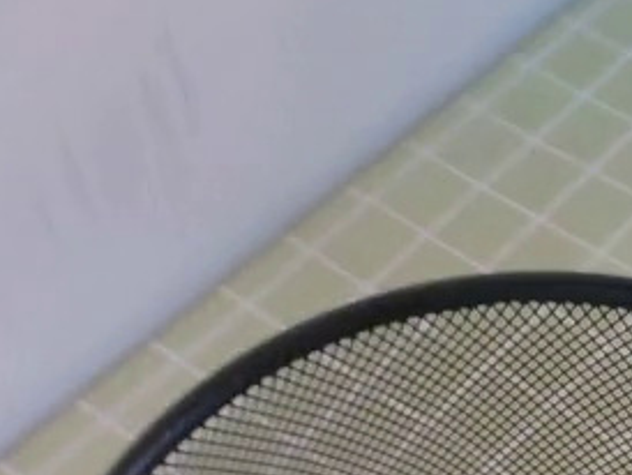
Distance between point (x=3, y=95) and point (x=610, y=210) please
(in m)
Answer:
As the crow flies, point (x=3, y=95) to point (x=610, y=210) is 0.318 m.
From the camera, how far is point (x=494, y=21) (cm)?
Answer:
The distance from the camera to point (x=494, y=21) is 70.3 cm.
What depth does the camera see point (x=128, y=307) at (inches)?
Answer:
Seen from the camera, point (x=128, y=307) lies at a depth of 24.5 in.
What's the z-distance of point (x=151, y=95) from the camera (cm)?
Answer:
The z-distance from the camera to point (x=151, y=95) is 56.5 cm.
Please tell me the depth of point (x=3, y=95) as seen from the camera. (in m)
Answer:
Measured from the camera, point (x=3, y=95) is 0.512 m away.
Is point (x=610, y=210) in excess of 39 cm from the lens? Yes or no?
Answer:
Yes
